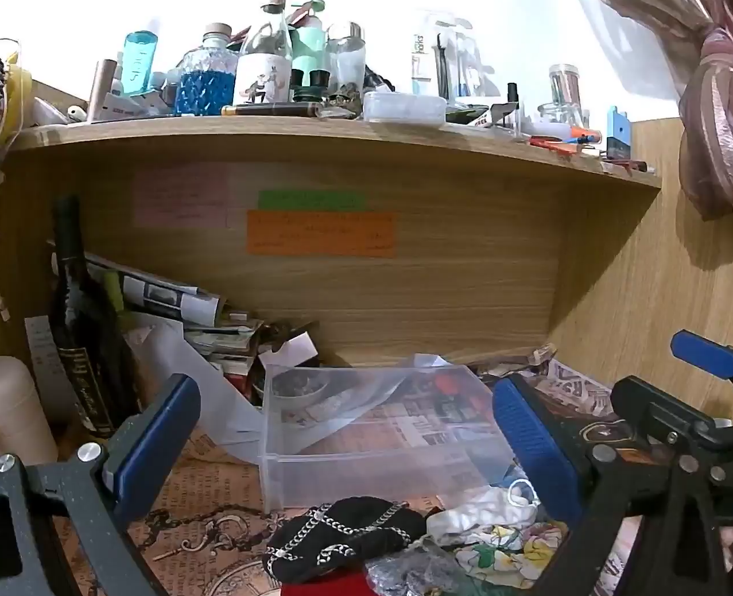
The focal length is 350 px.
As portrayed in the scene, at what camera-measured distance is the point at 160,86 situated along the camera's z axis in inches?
13.12

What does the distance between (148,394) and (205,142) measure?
253mm

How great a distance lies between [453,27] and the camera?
0.39 m

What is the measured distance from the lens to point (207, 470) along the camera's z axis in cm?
31.3

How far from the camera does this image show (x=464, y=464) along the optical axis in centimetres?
30.3

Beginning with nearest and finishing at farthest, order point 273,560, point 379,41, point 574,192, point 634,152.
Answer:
point 273,560, point 634,152, point 379,41, point 574,192

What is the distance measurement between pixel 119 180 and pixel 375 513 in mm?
518

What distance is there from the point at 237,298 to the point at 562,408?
51.4cm

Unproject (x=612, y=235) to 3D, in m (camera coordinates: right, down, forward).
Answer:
(0.375, -0.088, 0.435)

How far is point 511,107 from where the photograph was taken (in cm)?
25.3

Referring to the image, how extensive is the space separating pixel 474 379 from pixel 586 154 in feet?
0.97

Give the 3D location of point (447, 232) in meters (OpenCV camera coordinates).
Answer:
(0.123, -0.097, 0.518)

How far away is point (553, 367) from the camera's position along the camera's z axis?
580mm

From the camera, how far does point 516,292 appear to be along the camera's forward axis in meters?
0.57

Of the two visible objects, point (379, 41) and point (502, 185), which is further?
point (502, 185)

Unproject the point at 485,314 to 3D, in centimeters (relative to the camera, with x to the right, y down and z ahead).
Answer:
(20.0, 3.0, 57.0)

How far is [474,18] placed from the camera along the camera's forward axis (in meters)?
0.44

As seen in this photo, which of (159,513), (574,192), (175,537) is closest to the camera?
(175,537)

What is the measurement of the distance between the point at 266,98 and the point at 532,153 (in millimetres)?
245

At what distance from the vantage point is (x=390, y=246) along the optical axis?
1.661ft

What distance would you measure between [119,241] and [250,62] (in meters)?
0.34

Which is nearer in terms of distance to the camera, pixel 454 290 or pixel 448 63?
pixel 448 63

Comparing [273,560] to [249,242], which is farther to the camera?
[249,242]
